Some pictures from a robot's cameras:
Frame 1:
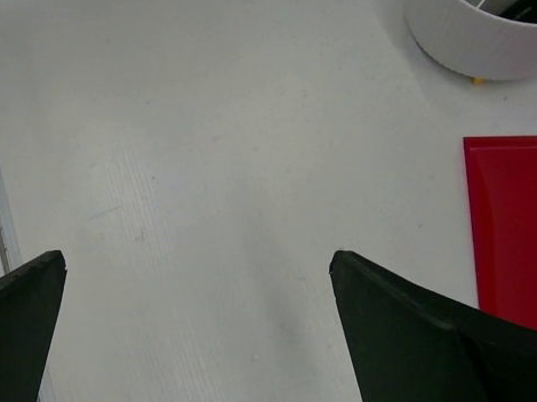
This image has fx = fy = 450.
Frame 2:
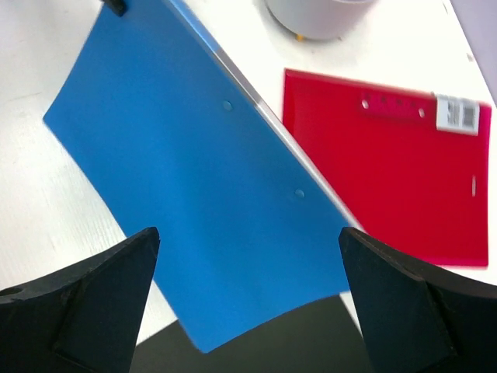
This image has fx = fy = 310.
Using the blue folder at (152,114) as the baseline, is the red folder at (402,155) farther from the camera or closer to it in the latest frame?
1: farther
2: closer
1
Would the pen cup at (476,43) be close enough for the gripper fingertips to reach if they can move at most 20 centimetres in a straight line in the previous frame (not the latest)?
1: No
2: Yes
1
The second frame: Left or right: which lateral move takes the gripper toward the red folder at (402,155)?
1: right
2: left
1
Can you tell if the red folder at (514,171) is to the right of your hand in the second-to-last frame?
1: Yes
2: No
1
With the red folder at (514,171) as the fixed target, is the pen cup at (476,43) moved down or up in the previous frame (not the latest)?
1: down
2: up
1
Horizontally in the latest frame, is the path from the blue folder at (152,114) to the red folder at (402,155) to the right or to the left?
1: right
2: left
1
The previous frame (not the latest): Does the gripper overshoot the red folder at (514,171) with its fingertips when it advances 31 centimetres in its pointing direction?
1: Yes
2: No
1
